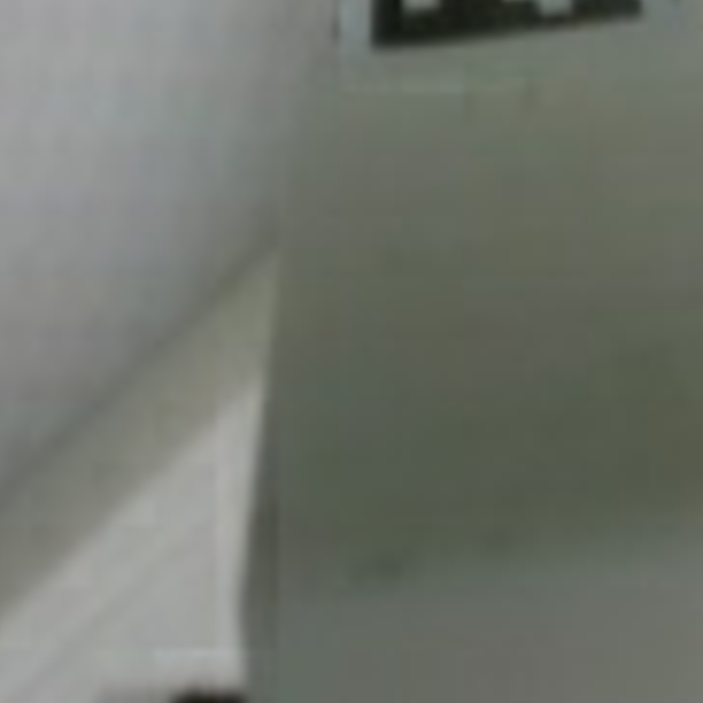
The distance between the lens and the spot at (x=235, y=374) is 7 in.
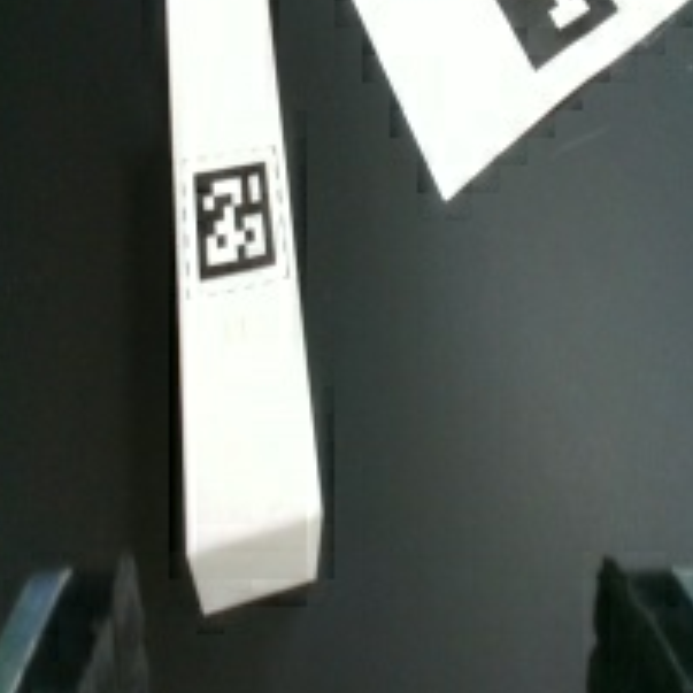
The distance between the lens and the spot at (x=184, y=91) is 6 in.
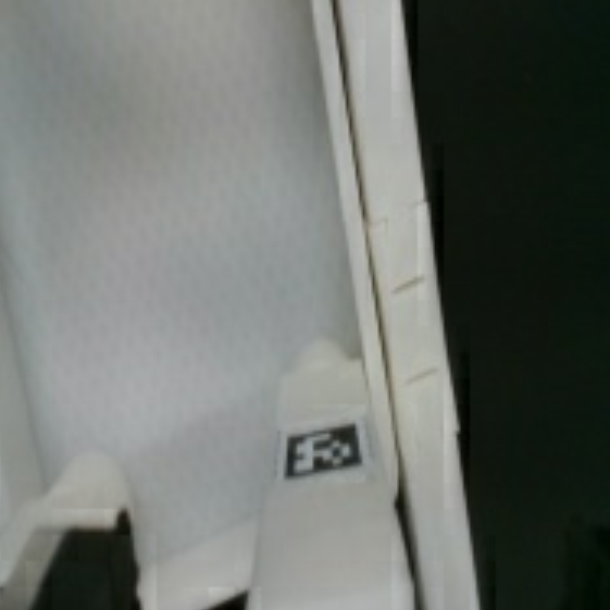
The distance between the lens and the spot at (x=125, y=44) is 8 in.
